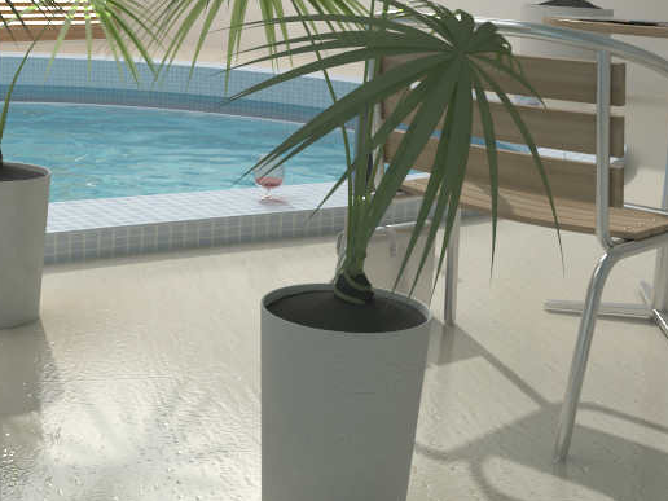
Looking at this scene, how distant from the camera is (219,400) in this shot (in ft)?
7.08

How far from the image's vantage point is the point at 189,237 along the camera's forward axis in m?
3.26

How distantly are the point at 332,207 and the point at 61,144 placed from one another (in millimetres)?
3295

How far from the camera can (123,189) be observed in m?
5.29

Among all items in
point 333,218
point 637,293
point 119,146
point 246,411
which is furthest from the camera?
point 119,146

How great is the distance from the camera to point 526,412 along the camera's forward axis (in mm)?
2216

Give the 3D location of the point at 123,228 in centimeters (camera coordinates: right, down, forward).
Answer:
(-57, -6, 312)

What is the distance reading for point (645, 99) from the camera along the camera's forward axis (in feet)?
28.1

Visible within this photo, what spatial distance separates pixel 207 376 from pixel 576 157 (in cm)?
300

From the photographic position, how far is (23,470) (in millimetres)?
1812

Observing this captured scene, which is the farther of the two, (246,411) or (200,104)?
(200,104)

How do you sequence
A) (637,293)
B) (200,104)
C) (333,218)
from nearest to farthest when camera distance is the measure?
(637,293), (333,218), (200,104)

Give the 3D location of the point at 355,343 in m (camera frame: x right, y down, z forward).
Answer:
(0.03, 0.12, 1.55)

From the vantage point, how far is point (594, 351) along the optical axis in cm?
261

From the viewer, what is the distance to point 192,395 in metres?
2.17

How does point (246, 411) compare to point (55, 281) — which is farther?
point (55, 281)

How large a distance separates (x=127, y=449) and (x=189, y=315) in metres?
0.75

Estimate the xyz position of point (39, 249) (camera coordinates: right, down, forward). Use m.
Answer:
(-0.64, 0.00, 2.49)

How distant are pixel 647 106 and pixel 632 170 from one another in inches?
119

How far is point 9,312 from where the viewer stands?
2.46 m

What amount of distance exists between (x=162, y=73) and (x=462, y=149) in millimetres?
7120

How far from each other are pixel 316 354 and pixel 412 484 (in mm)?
419

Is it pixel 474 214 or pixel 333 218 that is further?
pixel 474 214
